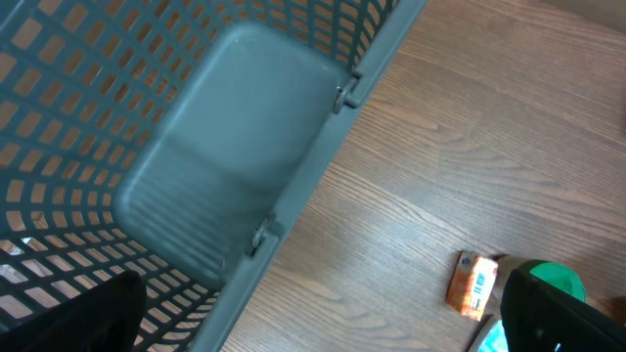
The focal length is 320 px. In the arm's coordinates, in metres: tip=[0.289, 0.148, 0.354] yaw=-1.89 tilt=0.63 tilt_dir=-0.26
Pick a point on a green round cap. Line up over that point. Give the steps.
Green round cap: pixel (553, 273)
Spot straight below the gripper: (325, 245)
Gap right in the image ≈ 0.254 m
Gap up in the image ≈ -0.026 m
Image right, in the arm's axes = (cos(yaw), sin(yaw)) = (cos(-1.89), sin(-1.89)) = (-0.314, -0.949)
Image up, in the arm's axes = (-sin(yaw), cos(yaw)) = (0.949, -0.314)
Move = gap right × image right + gap up × image up = 0.254 × (-0.314, -0.949) + (-0.026) × (0.949, -0.314) = (-0.104, -0.233) m
Goal = tip + move = (0.289, 0.148) + (-0.104, -0.233) = (0.185, -0.085) m
Length of the move = √((-0.104)² + (-0.233)²) = 0.255 m
Already lined up (within 0.02 m)? 0.255 ≥ 0.02, so no
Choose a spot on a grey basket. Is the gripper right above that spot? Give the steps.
Grey basket: pixel (172, 131)
Spot straight below the gripper: (325, 245)
Gap right in the image ≈ -0.222 m
Gap up in the image ≈ 0.162 m
Image right, in the arm's axes = (cos(yaw), sin(yaw)) = (cos(-1.89), sin(-1.89)) = (-0.314, -0.949)
Image up, in the arm's axes = (-sin(yaw), cos(yaw)) = (0.949, -0.314)
Move = gap right × image right + gap up × image up = -0.222 × (-0.314, -0.949) + 0.162 × (0.949, -0.314) = (0.223, 0.160) m
Goal = tip + move = (0.289, 0.148) + (0.223, 0.160) = (0.512, 0.308) m
Length of the move = √(0.223² + 0.160²) = 0.274 m
Lined up (within 0.02 m)? 0.274 ≥ 0.02, so no
